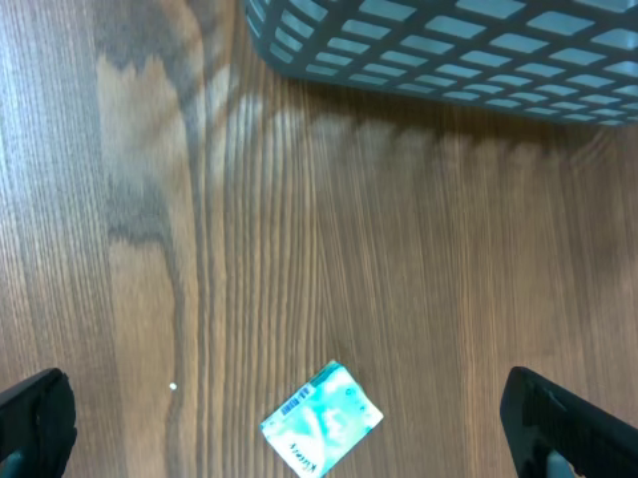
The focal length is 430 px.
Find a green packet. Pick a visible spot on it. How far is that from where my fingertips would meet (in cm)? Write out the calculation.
Where the fingertips would meet: at (284, 392), depth ≈ 9.5 cm
Green packet: at (319, 418), depth ≈ 30.6 cm
Forward = object depth - fingertip depth = 30.6 - 9.5 = 21.1 cm
Right of the fingertips ≈ 2.3 cm
Down from the fingertips ≈ 9.4 cm
Distance = √(forward² + right² + down²) = √(21.1² + 2.3² + 9.4²) = 23.2 cm
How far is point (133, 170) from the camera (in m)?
0.30
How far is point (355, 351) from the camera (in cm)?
34.1
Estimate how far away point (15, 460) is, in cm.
8.2
